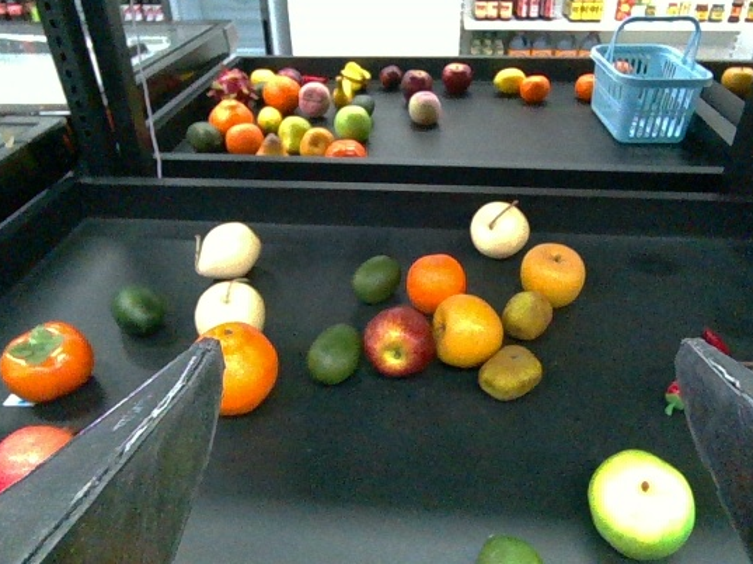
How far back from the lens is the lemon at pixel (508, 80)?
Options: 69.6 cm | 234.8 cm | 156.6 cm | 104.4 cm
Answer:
156.6 cm
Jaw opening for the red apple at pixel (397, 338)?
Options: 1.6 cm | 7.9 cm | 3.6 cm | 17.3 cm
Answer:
7.9 cm
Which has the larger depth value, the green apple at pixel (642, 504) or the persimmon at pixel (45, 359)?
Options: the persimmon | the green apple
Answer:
the persimmon
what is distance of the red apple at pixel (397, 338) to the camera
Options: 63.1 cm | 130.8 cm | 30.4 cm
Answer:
63.1 cm
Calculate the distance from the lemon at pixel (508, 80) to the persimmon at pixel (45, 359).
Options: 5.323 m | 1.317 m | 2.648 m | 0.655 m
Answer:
1.317 m
